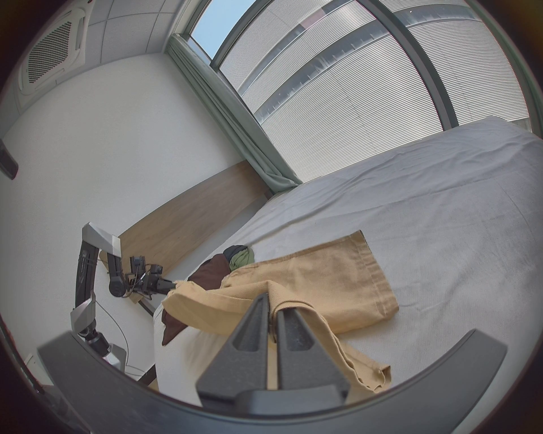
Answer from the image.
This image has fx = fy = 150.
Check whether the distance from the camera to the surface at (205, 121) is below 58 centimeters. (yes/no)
No
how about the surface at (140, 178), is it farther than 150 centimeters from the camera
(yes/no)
No
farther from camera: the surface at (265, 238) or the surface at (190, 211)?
surface at (190, 211)
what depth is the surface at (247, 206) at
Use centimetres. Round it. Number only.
132
